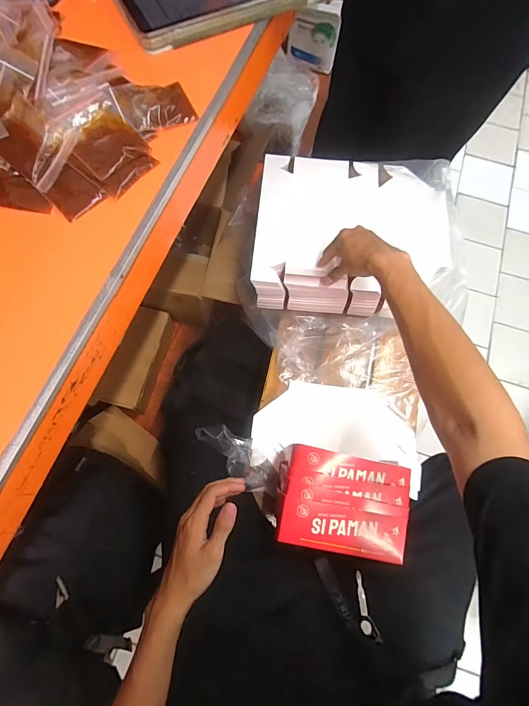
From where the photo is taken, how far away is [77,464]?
0.724 metres

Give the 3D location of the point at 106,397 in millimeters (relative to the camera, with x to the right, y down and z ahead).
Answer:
(-376, 105, 854)

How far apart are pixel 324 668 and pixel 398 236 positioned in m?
0.676

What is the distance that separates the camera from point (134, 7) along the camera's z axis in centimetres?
46.3

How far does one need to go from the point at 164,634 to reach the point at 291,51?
173.2 cm

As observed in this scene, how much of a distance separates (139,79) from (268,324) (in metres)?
0.429

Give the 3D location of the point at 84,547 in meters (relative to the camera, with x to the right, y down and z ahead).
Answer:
(-0.307, 0.330, 0.611)

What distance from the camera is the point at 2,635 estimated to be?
47.5 cm

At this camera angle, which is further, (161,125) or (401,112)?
(401,112)

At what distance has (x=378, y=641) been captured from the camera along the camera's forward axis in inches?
18.39

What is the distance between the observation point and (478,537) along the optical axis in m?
0.277

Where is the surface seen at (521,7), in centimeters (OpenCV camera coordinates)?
(41.7, -56.0, 58.3)

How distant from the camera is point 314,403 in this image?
2.192ft

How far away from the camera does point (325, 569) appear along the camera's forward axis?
52.6 centimetres

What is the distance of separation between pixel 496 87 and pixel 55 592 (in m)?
1.158

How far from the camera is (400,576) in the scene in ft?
1.714

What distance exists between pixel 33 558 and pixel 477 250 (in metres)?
1.516

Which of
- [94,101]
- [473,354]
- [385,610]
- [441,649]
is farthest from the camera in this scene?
[385,610]

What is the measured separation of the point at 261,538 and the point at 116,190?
1.728 feet

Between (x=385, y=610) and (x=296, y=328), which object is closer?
(x=385, y=610)

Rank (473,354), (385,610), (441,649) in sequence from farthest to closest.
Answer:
(385,610), (441,649), (473,354)

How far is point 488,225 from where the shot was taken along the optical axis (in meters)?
1.341

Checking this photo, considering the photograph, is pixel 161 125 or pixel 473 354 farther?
pixel 161 125
